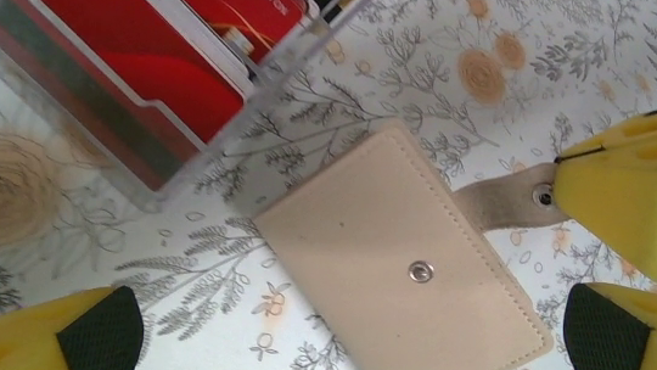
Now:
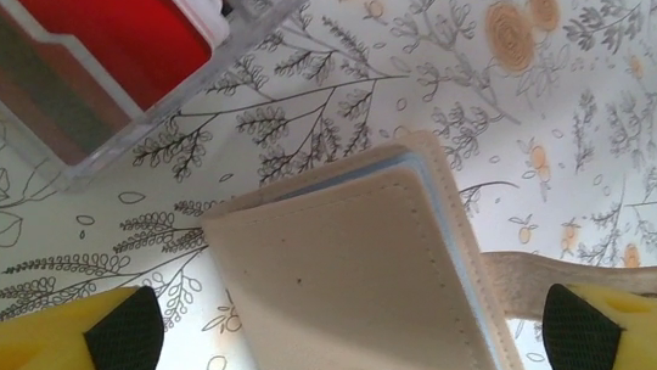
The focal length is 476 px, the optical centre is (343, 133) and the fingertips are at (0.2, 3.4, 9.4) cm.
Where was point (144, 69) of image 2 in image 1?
[203, 118]
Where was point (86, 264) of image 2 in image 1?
[168, 264]
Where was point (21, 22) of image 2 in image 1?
[128, 95]
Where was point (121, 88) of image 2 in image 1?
[190, 130]
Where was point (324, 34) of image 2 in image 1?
[325, 90]
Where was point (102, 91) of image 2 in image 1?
[180, 133]
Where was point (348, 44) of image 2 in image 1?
[345, 95]
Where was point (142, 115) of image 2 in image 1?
[205, 146]
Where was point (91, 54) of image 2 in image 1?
[171, 110]
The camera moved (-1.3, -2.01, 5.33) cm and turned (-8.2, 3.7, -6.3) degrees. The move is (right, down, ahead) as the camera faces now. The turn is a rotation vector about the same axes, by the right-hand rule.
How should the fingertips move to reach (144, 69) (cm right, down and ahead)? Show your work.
Match in image 1: (203, 118)
Lens distortion: small
Without the rotation = (203, 118) rotated by (8.2, -3.7, 6.3) degrees = (173, 30)
Shift in y = 30 - 69 = -39 px
Pixels from centre = 30 - 133 = -103 px
Depth = (focal length * move down - pixels from centre * move ahead) / shift = (476 * (-2.01) - (-103) * 5.33) / (-39) = (-956.76 - (-548.99)) / (-39) = -407.77 / (-39) = 10.5 cm
Right of the camera = (x - centre x) * depth / focal length = (144 - 343) * 10.5 / 476 = -4.4 cm
Down from the camera = (y - centre y) * depth / focal length = (69 - 133) * 10.5 / 476 = -1.4 cm
Offset = (right, down, depth) - fingertips = (-4.4, -1.4, 10.5) - (0.2, 3.4, 9.4) = (-4.6, -4.8, 1.1) cm
If I closed now, would that point be between the fingertips? no
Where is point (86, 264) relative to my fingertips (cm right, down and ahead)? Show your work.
Match in image 1: (168, 264)
Lens distortion: small
Without the rotation = (168, 264) rotated by (8.2, -3.7, 6.3) degrees = (128, 174)
Shift in y = 174 - 264 = -90 px
Pixels from centre = 174 - 133 = 41 px
Depth = (focal length * move down - pixels from centre * move ahead) / shift = (476 * (-2.01) - 41 * 5.33) / (-90) = (-956.76 - 218.53) / (-90) = -1175.29 / (-90) = 13.1 cm
Right of the camera ~ -7.2 cm
Down from the camera ~ 3.7 cm
Offset = (right, down, depth) - fingertips = (-7.2, 3.7, 13.1) - (0.2, 3.4, 9.4) = (-7.4, 0.3, 3.7) cm
If I closed now, would that point be between the fingertips? no
